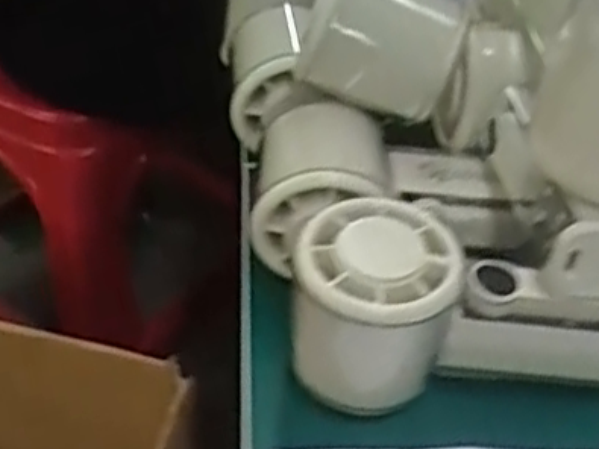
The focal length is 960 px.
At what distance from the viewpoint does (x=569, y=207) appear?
0.318m

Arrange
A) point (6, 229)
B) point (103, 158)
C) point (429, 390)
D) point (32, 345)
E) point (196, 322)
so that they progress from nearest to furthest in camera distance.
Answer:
point (429, 390) → point (32, 345) → point (103, 158) → point (196, 322) → point (6, 229)

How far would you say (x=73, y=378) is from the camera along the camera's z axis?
0.812m

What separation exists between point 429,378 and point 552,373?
0.146 feet

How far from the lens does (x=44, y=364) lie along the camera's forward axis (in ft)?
2.672

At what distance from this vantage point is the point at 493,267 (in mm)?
331

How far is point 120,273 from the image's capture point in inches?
53.28

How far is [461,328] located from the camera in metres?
0.333

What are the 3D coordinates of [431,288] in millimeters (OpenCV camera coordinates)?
(43, 21, 313)

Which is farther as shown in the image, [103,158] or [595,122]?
[103,158]

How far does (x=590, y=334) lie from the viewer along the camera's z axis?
0.330 m

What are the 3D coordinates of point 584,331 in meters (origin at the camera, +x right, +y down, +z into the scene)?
(0.100, 0.037, 0.330)

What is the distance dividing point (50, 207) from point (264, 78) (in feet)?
2.309

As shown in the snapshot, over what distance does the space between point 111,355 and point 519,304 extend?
0.498 meters

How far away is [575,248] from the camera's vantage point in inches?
12.23

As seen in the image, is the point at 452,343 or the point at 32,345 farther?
the point at 32,345

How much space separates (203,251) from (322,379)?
3.404 ft

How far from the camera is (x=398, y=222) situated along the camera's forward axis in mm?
330

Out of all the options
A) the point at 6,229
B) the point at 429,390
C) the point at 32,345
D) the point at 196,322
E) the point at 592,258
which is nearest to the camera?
the point at 592,258

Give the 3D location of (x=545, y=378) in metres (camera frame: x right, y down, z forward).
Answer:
(0.089, 0.056, 0.345)

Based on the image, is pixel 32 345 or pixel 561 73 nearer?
pixel 561 73

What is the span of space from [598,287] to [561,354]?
0.103 feet

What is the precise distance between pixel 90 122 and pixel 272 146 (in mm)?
547
